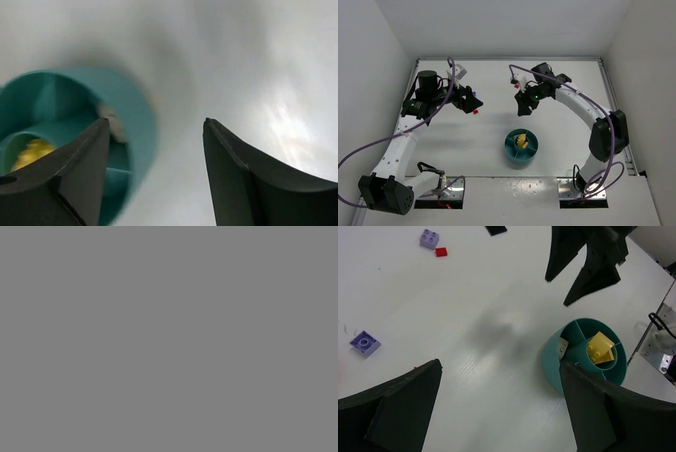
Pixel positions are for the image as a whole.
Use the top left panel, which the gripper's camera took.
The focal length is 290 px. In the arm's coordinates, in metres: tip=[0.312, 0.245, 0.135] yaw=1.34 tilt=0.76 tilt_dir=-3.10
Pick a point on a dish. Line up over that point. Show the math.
Dish: at (145, 132)
Spot straight below the gripper: (193, 84)
Error right in the image ≈ -0.039 m
Error up in the image ≈ -0.041 m
Image right, in the arm's axes = (cos(yaw), sin(yaw)) = (cos(1.34), sin(1.34)) = (0.229, 0.973)
Image up, in the arm's axes = (-sin(yaw), cos(yaw)) = (-0.973, 0.229)
Move = error right × image right + error up × image up = -0.039 × (0.229, 0.973) + (-0.041) × (-0.973, 0.229) = (0.031, -0.047) m
New position = tip + move = (0.312, 0.245) + (0.031, -0.047) = (0.343, 0.198) m
Distance to move = √(0.031² + (-0.047)²) = 0.056 m
Already lined up (within 0.02 m)? 0.056 ≥ 0.02, so no
